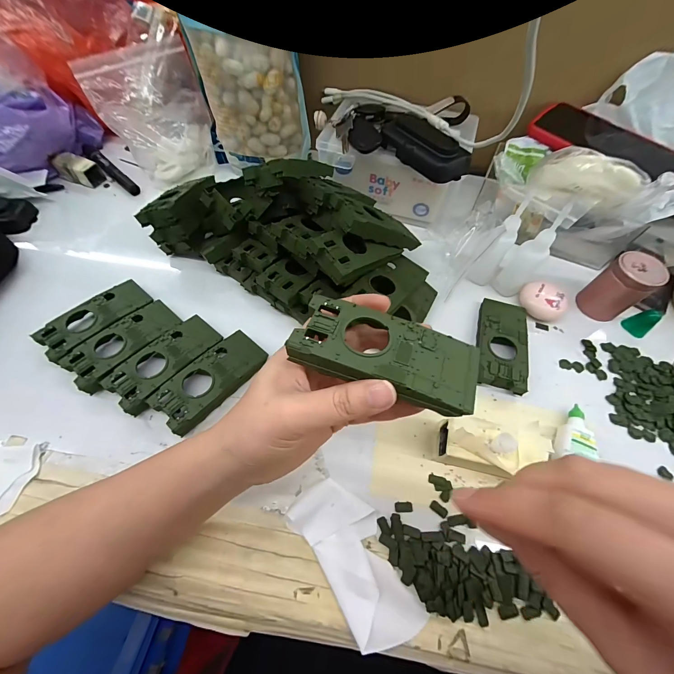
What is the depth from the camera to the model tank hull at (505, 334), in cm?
32.4
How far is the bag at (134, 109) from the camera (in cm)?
45.4
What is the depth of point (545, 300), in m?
0.336
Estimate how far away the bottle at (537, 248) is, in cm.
33.0
